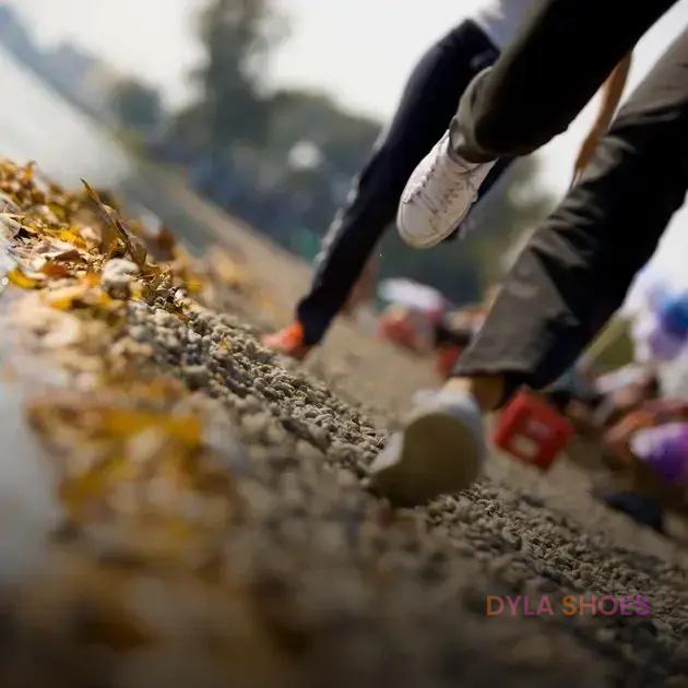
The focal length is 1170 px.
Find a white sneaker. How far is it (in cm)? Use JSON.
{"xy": [438, 197], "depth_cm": 230.7}
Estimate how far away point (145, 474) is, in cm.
166.9
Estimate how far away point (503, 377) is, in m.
2.050
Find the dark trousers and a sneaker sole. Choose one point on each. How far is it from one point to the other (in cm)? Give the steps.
Dark trousers: pixel (393, 170), depth ~ 302.7 cm
Sneaker sole: pixel (429, 461), depth ~ 190.9 cm
Difference across the image ~ 64.1 cm
Depth difference = 302.7 - 190.9 = 111.8 cm
Distance = sqrt(difference across the image**2 + depth difference**2) = sqrt(64.1**2 + 111.8**2) = 128.9 cm
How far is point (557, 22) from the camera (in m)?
2.004
